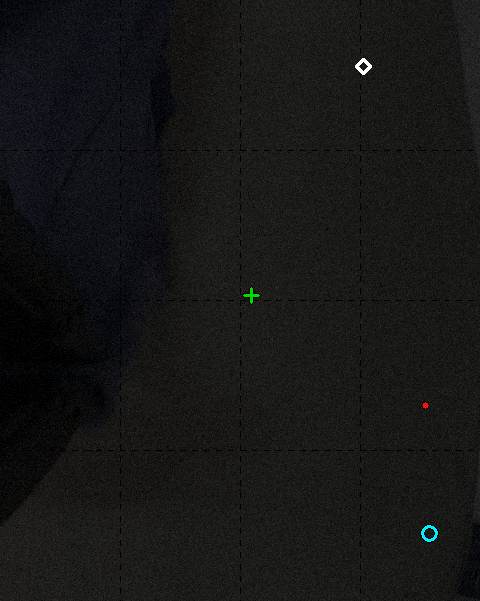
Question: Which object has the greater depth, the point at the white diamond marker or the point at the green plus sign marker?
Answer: The point at the white diamond marker.

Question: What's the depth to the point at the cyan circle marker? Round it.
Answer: 0.51 metres.

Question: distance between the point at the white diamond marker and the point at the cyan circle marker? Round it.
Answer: 0.74 metres.

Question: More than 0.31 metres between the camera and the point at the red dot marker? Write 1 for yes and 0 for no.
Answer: 1

